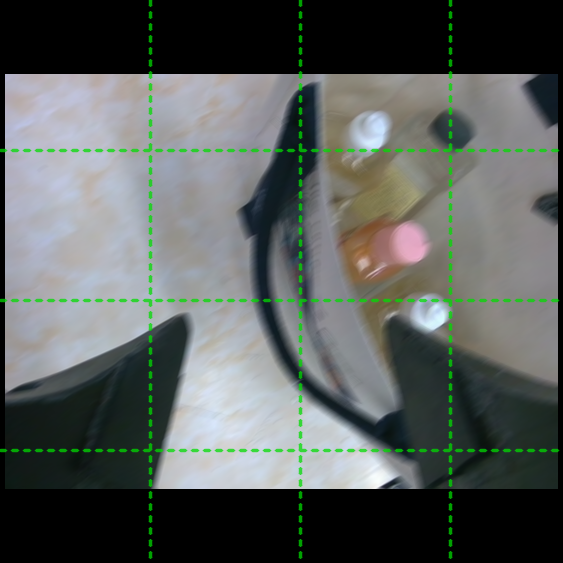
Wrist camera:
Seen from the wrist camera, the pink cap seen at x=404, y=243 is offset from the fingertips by 8.4cm to the right.
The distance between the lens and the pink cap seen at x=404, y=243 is 24.2cm.
